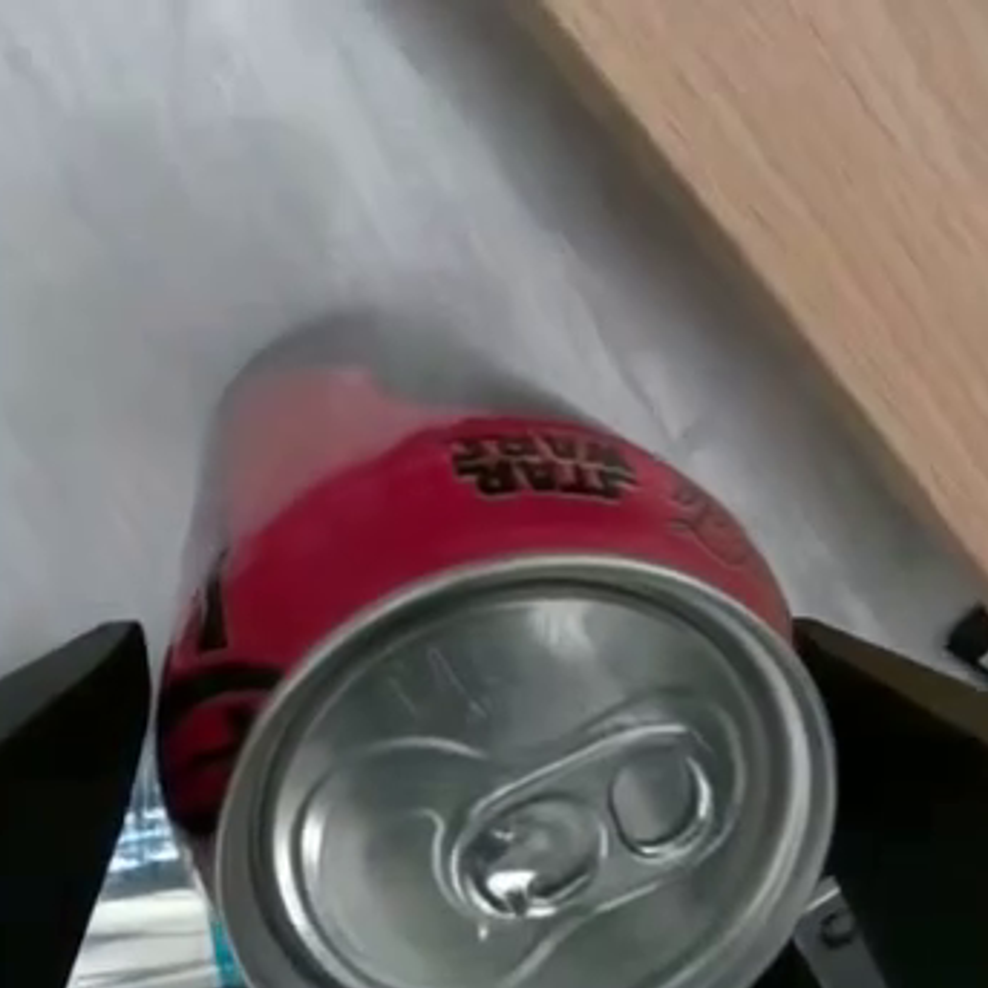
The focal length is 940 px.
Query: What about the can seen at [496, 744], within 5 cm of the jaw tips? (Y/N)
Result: Y
